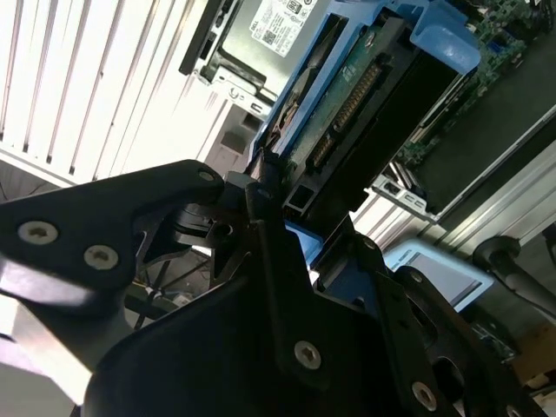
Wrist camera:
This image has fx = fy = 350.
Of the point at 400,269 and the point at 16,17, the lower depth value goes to the point at 400,269.
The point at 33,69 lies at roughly 0.508 metres from the camera.
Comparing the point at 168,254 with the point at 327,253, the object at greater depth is the point at 327,253.
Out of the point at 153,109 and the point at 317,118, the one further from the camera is the point at 153,109.
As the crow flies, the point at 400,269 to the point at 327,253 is 0.027 metres.
